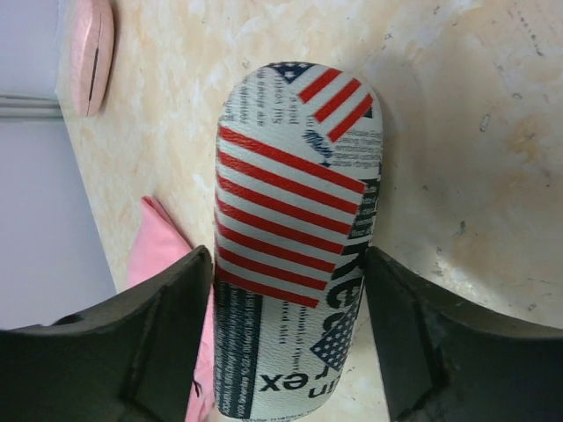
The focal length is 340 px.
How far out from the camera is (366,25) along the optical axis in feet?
0.519

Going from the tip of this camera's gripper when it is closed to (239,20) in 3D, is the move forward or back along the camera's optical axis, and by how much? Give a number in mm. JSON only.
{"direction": "forward", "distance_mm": 74}

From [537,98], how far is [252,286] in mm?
121

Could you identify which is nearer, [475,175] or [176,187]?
[475,175]

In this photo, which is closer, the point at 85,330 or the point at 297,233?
the point at 85,330

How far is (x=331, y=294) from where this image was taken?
0.448 feet

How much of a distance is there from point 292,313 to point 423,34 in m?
0.126

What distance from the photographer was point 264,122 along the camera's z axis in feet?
0.394

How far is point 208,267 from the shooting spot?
14.0 centimetres

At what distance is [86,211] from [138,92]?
36.8 cm

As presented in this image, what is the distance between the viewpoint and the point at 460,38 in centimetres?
13.1

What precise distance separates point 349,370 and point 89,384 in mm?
173

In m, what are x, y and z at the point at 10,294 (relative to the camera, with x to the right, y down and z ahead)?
(-0.424, 0.127, 0.523)

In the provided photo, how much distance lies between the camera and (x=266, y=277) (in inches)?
5.18

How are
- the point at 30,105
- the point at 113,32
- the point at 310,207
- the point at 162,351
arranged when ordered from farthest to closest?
the point at 30,105 > the point at 113,32 > the point at 310,207 > the point at 162,351

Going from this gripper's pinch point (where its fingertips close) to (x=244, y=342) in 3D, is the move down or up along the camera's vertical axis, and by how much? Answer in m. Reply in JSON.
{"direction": "down", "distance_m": 0.034}

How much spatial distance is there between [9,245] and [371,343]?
61.0cm

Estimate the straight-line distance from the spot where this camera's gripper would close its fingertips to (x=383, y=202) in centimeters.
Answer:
5.5

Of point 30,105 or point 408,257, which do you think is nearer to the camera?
point 408,257

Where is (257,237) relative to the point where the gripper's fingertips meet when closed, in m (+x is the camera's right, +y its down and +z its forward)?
(-0.011, -0.009, -0.022)

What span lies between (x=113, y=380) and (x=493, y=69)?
0.493 feet

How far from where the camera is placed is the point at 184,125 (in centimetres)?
30.0

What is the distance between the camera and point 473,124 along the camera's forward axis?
13.2 centimetres

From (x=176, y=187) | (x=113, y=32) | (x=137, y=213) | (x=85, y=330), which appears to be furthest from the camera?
(x=137, y=213)

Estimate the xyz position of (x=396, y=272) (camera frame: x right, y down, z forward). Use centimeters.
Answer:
(3.6, 2.0, 11.2)

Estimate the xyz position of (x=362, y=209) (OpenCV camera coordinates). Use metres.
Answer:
(0.029, -0.001, 0.130)

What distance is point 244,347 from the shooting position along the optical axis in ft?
0.453
